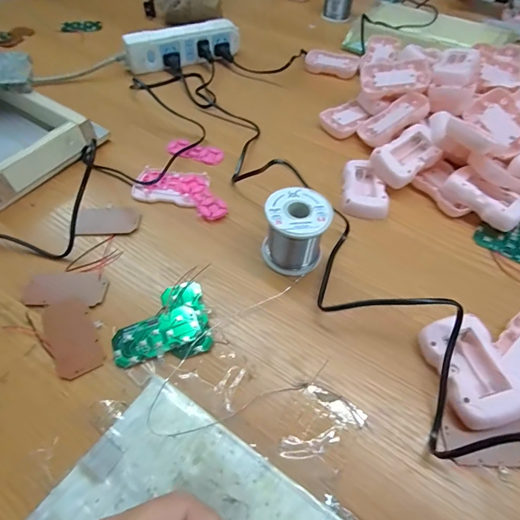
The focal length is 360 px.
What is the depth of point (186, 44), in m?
0.576
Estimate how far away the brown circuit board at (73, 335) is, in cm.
31.4
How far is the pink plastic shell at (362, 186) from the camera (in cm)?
42.7
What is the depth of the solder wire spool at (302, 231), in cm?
35.5
